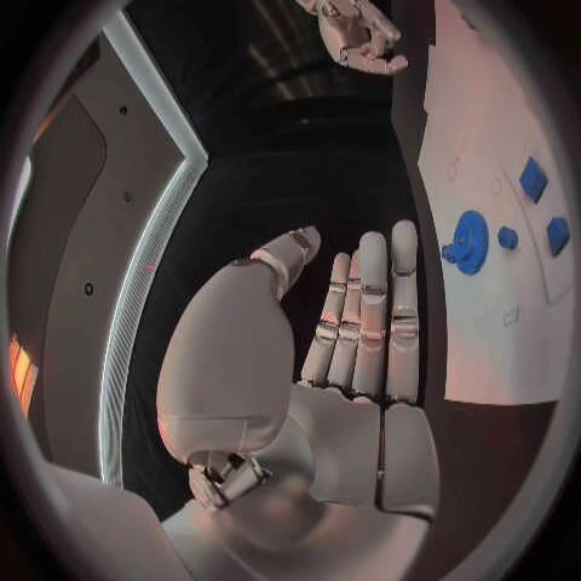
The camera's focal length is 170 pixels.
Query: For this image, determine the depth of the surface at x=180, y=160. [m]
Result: The camera is 1.202 meters from the surface at x=180, y=160.
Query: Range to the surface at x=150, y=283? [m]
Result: I'd estimate 1.080 meters.
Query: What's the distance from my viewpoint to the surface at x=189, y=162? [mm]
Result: 1282 millimeters or so.
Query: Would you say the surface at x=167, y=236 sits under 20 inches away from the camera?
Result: no
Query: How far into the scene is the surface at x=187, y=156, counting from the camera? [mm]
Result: Somewhere near 1238 millimeters.
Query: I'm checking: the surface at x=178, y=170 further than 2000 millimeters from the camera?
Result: no
